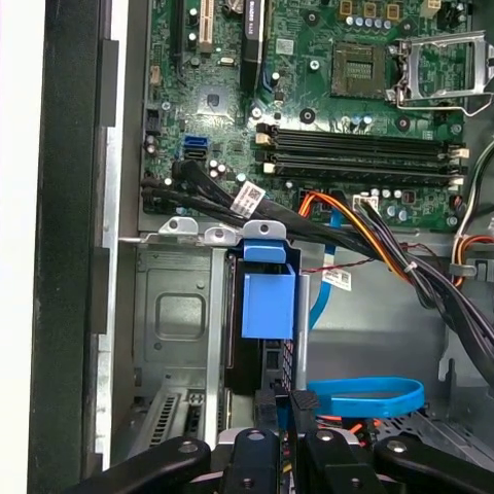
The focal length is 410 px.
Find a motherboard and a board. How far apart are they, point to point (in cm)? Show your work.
Motherboard: pixel (270, 92), depth ≈ 30.2 cm
Board: pixel (193, 95), depth ≈ 30.3 cm
Difference across the image ≈ 5.7 cm
Depth difference = 30.3 − 30.2 = 0.1 cm
Straight-line distance = √(difference across the image² + depth difference²) = √(5.7² + 0.1²) = 5.7 cm
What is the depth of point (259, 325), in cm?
16.7
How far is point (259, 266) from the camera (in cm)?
16.7
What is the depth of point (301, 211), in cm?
27.0
